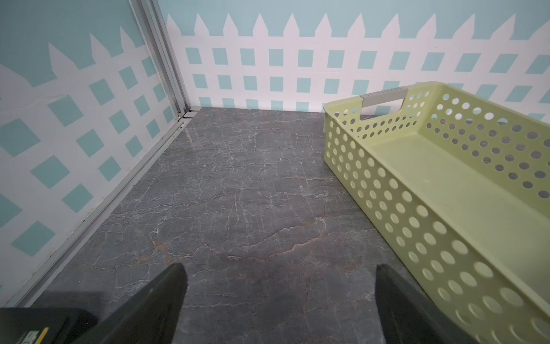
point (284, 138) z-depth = 347 millimetres
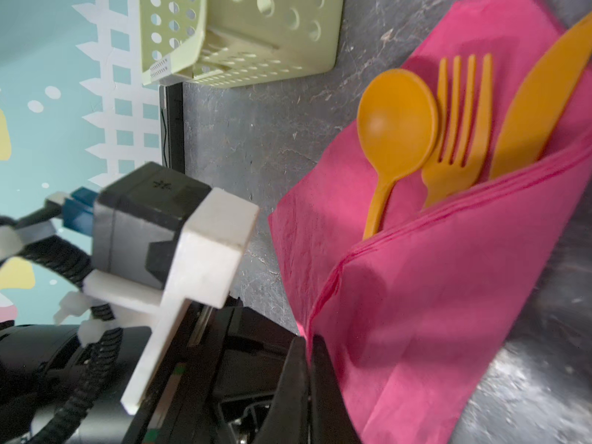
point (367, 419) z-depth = 137 millimetres
